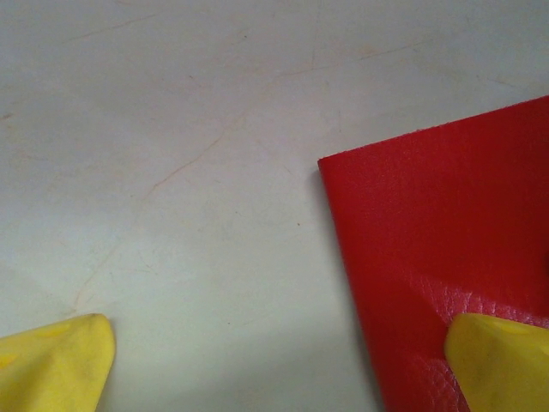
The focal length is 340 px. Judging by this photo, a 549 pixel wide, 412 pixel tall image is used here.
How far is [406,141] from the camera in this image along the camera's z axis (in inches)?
3.87

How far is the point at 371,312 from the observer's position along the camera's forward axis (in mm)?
96

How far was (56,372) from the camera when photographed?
72mm

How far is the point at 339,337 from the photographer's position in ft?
0.33

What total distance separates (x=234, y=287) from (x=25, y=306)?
0.192 ft

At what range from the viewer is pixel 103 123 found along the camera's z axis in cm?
9.7

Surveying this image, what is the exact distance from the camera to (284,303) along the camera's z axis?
3.94 inches

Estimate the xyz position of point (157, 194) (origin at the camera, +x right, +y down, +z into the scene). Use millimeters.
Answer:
(-34, -3, 98)

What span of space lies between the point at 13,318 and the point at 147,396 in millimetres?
43

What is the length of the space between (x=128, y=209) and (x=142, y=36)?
51mm

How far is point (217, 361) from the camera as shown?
3.85 inches

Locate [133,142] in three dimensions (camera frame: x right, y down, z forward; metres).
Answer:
(-0.041, -0.018, 0.097)

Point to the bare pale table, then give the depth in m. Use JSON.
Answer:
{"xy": [171, 129], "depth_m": 0.098}

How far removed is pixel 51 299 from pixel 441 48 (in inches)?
5.51

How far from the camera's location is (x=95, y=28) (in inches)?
3.83
